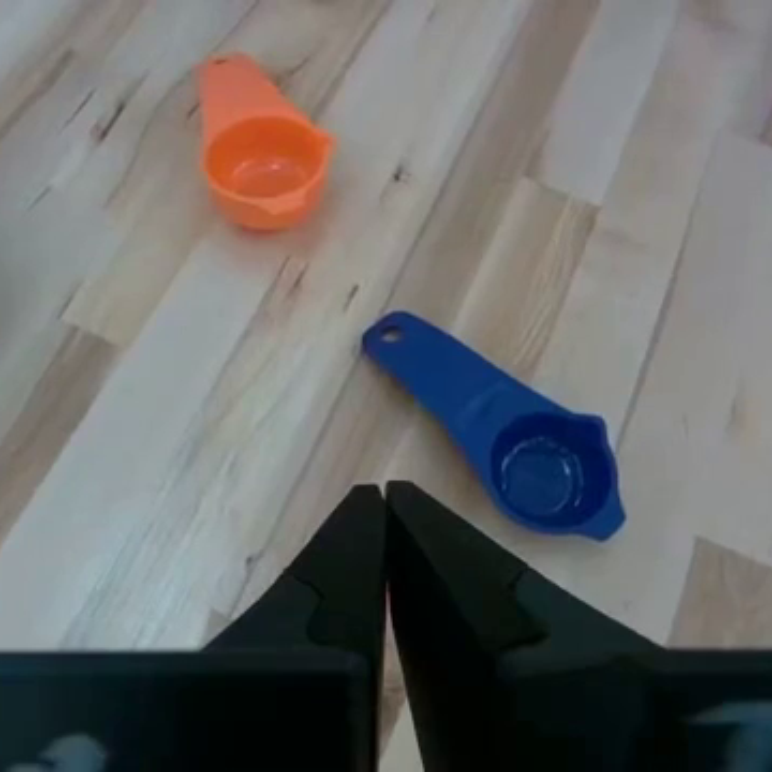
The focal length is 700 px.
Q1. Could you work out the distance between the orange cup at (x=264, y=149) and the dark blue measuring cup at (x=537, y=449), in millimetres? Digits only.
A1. 198

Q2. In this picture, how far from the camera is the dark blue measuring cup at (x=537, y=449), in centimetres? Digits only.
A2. 29.8

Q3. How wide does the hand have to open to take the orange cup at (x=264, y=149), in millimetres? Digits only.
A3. 63

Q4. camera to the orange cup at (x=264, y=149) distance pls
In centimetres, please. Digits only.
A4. 35.1

